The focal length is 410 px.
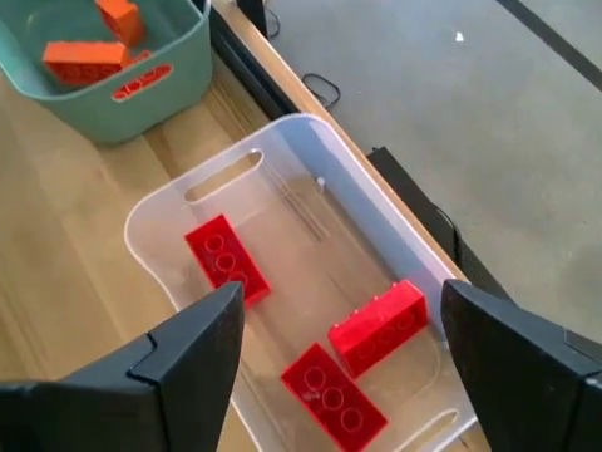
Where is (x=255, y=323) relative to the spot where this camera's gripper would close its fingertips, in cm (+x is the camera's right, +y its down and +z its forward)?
(-4.4, 4.9, 17.6)

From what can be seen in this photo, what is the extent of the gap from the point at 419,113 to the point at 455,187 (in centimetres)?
28.3

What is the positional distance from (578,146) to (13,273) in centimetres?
152.5

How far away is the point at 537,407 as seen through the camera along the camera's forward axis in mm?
67

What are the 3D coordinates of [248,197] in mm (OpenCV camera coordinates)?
(-40, -22, 316)

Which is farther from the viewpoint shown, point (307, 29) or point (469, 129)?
point (307, 29)

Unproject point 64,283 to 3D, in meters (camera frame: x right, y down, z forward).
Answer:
(-0.171, 0.041, 0.296)

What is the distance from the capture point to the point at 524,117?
4.366 feet

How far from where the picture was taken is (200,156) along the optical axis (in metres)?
0.332

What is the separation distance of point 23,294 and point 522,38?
1.700 m

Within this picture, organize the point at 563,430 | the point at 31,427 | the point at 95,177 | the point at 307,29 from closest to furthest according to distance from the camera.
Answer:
the point at 31,427
the point at 563,430
the point at 95,177
the point at 307,29

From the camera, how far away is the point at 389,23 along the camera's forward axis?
1470 mm

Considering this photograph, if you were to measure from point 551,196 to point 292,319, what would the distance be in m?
1.234

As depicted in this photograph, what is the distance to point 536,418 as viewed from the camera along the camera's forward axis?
0.068 metres

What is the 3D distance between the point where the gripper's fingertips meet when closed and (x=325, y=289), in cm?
18.5

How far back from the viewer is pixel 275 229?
308 mm

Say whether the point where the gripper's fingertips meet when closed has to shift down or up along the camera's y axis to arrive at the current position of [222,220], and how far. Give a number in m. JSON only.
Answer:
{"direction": "up", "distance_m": 0.023}

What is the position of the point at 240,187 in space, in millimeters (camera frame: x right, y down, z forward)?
(-47, -30, 319)

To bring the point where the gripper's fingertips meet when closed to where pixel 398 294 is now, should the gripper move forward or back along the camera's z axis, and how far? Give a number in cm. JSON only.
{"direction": "forward", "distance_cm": 15.0}

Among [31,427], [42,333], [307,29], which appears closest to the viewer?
[31,427]

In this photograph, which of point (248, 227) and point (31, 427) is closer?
point (31, 427)

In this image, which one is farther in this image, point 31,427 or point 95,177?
point 95,177

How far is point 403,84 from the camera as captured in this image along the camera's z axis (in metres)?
1.374

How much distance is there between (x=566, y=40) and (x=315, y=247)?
1643 millimetres

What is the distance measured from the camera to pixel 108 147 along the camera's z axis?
33.5cm

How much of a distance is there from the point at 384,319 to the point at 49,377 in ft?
0.741

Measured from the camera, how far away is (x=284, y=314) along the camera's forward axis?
28.7cm
